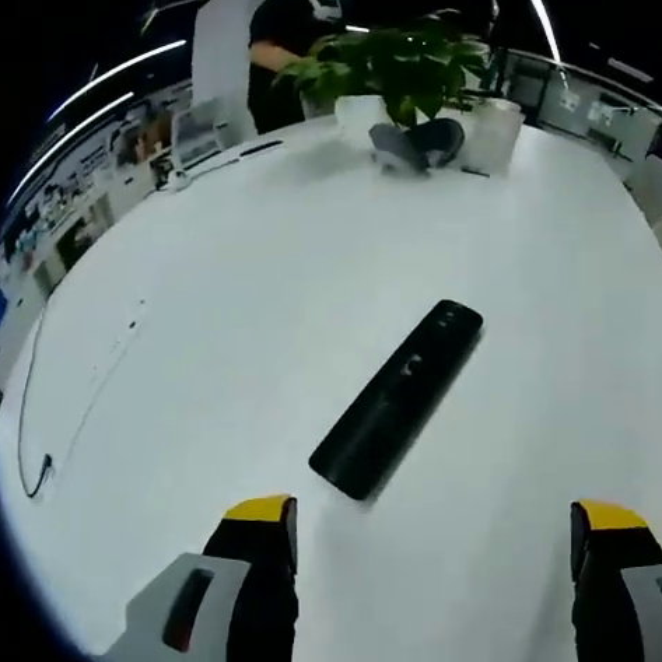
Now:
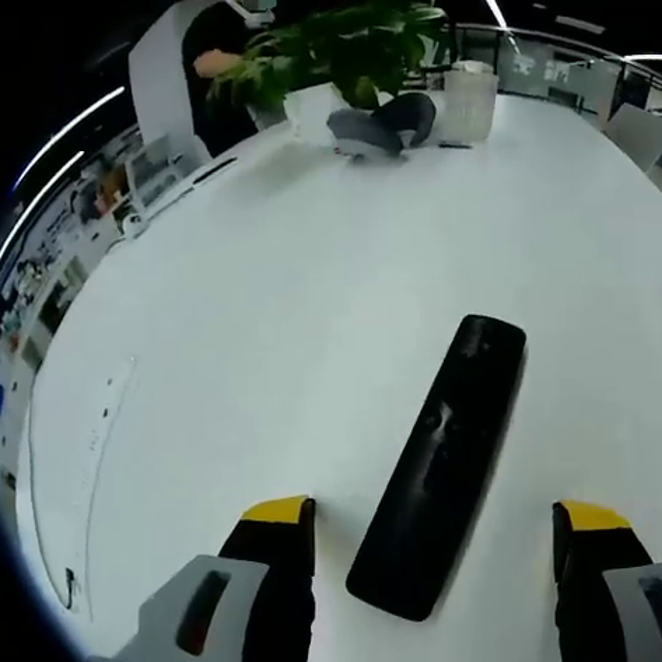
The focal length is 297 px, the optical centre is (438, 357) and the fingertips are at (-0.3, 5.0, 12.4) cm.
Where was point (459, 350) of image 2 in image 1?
[431, 320]
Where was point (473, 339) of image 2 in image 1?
[443, 315]
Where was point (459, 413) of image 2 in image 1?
[424, 360]
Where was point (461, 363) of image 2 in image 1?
[430, 328]
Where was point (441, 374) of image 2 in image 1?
[411, 336]
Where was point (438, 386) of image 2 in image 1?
[409, 340]
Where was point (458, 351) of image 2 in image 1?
[430, 321]
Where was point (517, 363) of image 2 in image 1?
[470, 337]
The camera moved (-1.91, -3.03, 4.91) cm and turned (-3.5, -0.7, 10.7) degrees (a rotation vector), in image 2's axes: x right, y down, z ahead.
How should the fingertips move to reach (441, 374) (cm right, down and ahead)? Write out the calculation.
In image 1: (411, 336)
Lens distortion: small
Corrected for the turn = (411, 336) rotated by (3.5, 0.7, -10.7) degrees = (409, 323)
Shift in y = 323 − 374 = -51 px
Pixels from centre = 323 − 357 = -34 px
Depth = (focal length × move down − pixels from centre × move ahead) ÷ shift = (297 × (-3.03) − (-34) × 4.91) ÷ (-51) = (-899.91 − (-166.94)) ÷ (-51) = -732.97 ÷ (-51) = 14.4 cm
Right of the camera = (x − centre x) × depth ÷ focal length = (441 − 438) × 14.4 ÷ 297 = 0.1 cm
Down from the camera = (y − centre y) × depth ÷ focal length = (374 − 357) × 14.4 ÷ 297 = 0.8 cm
From the fingertips = (right, down, depth) − fingertips = (0.1, 0.8, 14.4) − (-0.3, 5.0, 12.4) = (0.4, -4.2, 2.0) cm
Would closing now pinch that exact spot? no
